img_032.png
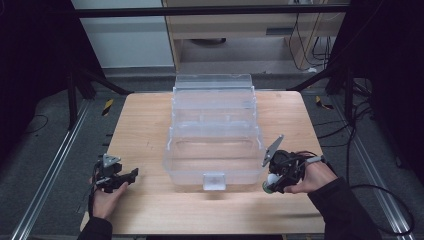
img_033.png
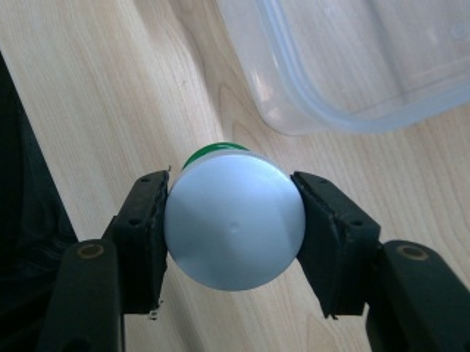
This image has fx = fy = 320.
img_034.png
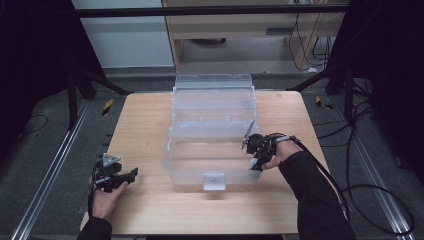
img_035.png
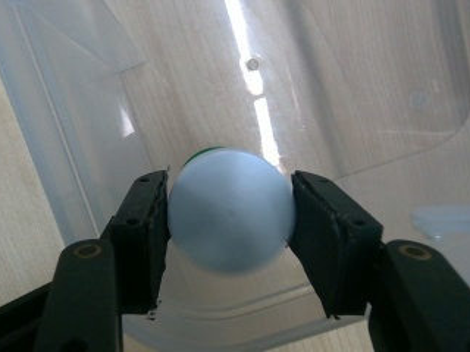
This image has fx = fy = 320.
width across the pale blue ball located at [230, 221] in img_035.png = 1.4 inches
